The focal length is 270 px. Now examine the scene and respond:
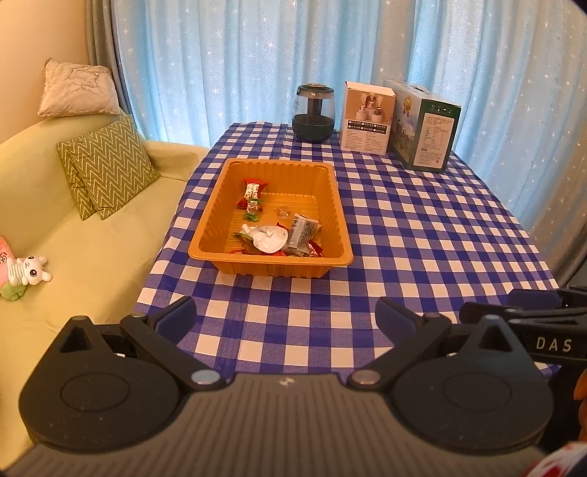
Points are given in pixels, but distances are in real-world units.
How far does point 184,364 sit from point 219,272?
0.348m

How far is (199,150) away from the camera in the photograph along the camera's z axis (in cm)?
116.3

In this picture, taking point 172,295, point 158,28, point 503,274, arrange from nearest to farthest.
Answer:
point 172,295 < point 503,274 < point 158,28

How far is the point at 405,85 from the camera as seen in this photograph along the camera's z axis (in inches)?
26.74

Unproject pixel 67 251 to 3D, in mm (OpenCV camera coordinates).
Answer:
(-875, 80, 836)

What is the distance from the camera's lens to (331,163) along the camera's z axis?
675 mm

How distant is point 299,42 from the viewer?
2.727ft

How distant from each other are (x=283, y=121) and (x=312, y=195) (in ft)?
2.014

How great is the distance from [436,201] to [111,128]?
1.298 metres

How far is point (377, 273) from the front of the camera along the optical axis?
1.352ft

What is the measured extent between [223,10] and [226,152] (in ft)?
2.212

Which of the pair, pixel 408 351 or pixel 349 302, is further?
pixel 349 302

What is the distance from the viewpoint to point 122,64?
1.029 meters

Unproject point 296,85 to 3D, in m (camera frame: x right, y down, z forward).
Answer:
(0.039, -0.563, 0.946)

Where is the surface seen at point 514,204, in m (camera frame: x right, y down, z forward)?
(1.001, -0.117, 0.882)

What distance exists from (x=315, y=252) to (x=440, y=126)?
0.499 metres

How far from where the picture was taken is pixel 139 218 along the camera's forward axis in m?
1.013

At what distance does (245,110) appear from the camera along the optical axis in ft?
3.619

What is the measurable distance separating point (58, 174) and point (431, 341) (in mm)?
1351

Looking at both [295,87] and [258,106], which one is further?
[258,106]

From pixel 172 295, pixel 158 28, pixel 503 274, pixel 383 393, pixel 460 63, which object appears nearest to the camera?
pixel 383 393

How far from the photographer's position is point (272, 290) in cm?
38.3

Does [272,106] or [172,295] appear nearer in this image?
[172,295]
